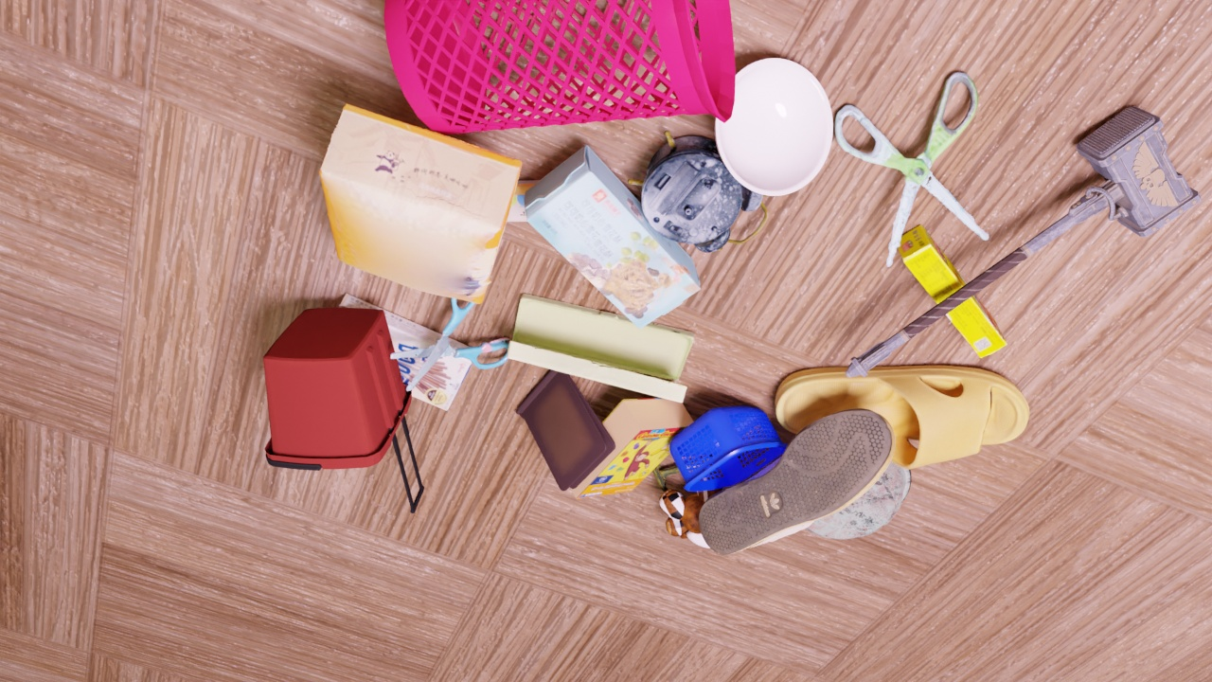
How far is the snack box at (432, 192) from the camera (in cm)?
74.9
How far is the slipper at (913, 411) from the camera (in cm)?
90.5
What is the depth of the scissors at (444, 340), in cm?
88.7
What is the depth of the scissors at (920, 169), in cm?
75.1
